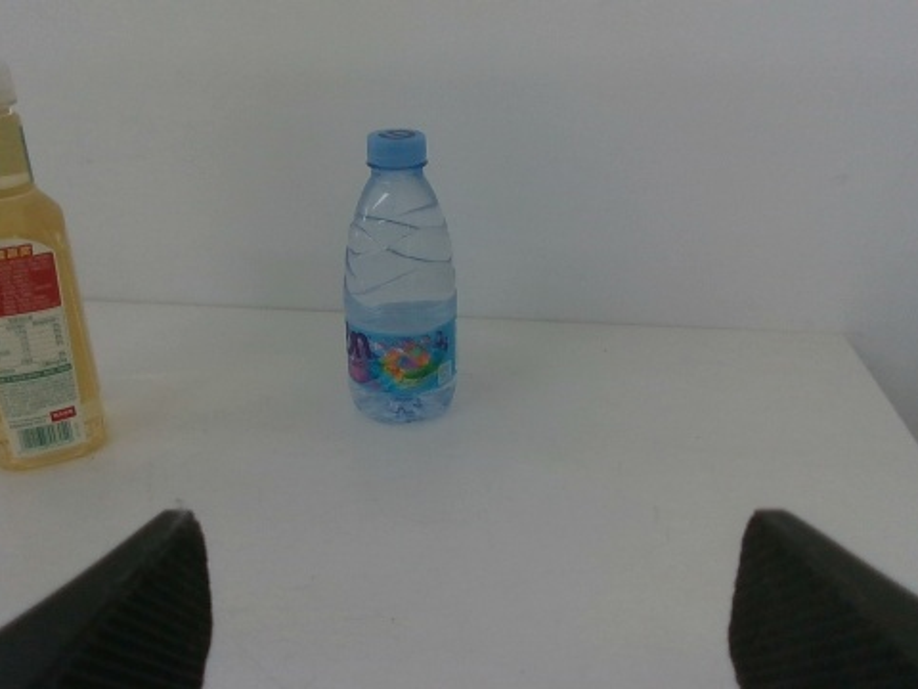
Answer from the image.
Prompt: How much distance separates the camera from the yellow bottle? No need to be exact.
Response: 0.42 meters.

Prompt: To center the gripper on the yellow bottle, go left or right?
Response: Left.

